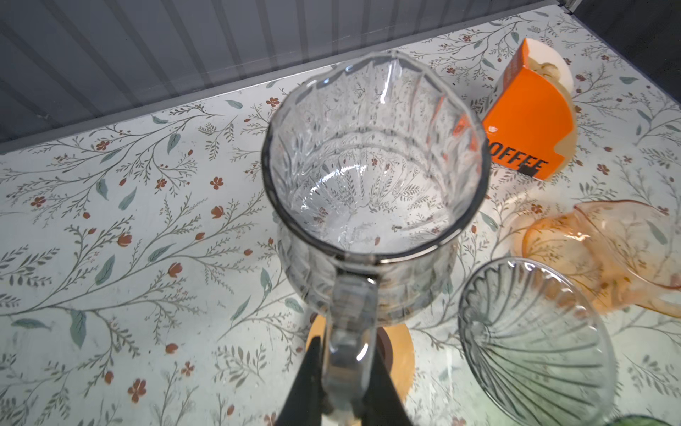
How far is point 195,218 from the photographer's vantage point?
11.52 inches

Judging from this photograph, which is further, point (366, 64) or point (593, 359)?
point (593, 359)

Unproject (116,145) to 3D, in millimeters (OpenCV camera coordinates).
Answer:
(-310, -87, 330)

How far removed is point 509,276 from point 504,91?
0.189 meters

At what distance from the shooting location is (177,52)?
347 millimetres

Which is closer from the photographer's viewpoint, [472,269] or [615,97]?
[472,269]

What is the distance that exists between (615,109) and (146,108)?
73.9cm

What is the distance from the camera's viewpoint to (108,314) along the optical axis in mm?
249

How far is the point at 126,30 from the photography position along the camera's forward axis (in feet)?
1.005

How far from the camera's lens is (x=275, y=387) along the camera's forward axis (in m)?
0.228

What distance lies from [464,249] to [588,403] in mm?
149

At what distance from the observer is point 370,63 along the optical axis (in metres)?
0.104

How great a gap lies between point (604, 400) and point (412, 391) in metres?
0.136

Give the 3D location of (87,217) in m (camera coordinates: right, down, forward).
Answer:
(-0.308, 0.005, 0.290)

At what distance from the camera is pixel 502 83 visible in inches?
10.74

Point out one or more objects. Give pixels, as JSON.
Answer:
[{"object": "glass carafe", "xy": [368, 185]}]

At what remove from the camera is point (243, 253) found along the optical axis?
0.277 metres
